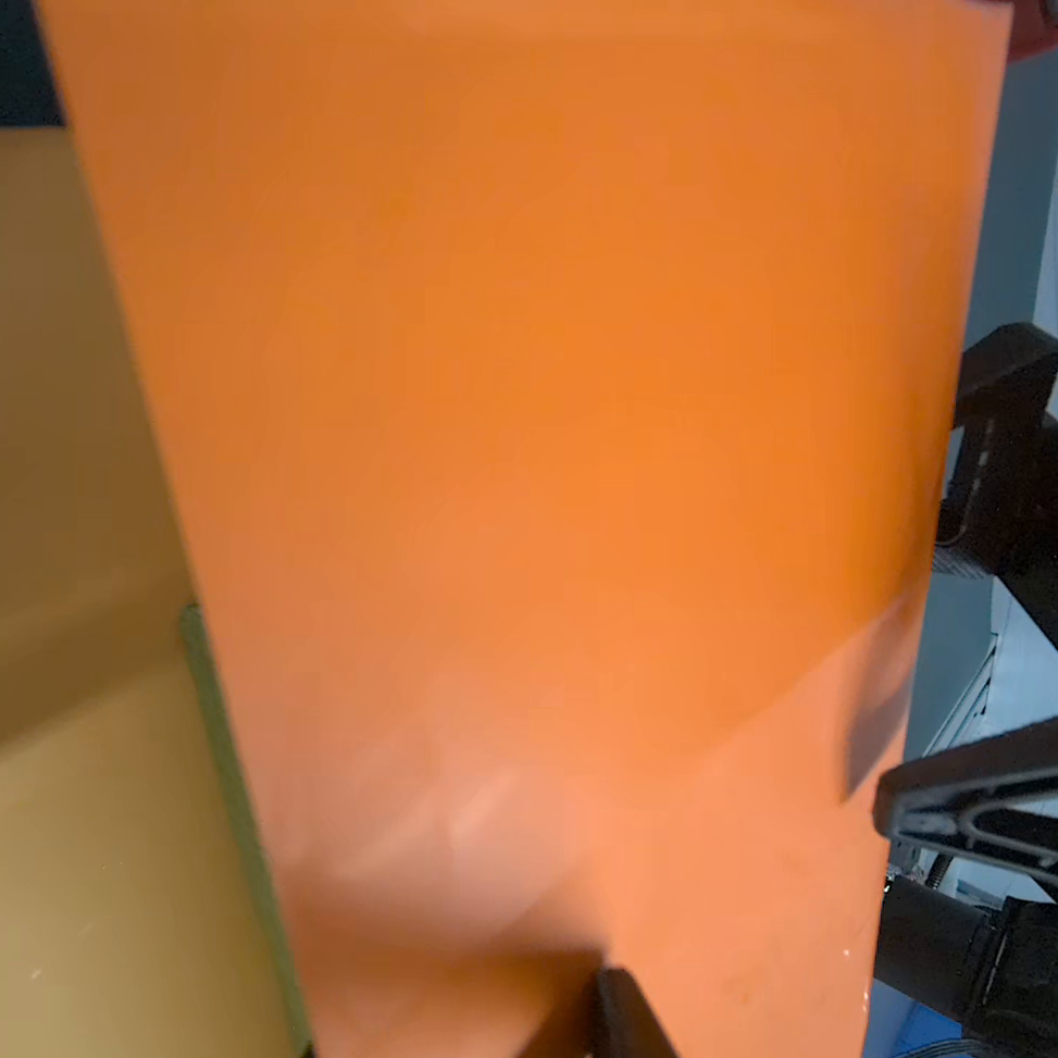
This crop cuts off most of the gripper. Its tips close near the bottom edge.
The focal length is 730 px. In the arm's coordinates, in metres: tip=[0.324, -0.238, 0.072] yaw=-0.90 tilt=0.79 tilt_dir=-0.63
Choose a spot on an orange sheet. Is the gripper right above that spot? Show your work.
Orange sheet: at (542, 245)
Going straight down, the gripper lands at: (488, 1027)
Offset right in the picture: about -0.009 m (measured parallel to the ground, though from here the point appears right of the landing spot)
Offset up in the picture: about 0.085 m
Picture right, in the arm's axes = (cos(yaw), sin(yaw)) = (cos(-0.90), sin(-0.90)) = (0.622, -0.783)
Picture up, in the arm's axes = (-sin(yaw), cos(yaw)) = (0.783, 0.622)
Move = offset right * picture right + offset up * picture up = -0.009 * (0.622, -0.783) + 0.085 * (0.783, 0.622) = (0.061, 0.060) m
Target = tip + move = (0.324, -0.238) + (0.061, 0.060) = (0.385, -0.178) m
Length of the move = sqrt(0.061^2 + 0.060^2) = 0.086 m
Lined up (within 0.02 m)? 0.086 >= 0.02, so no
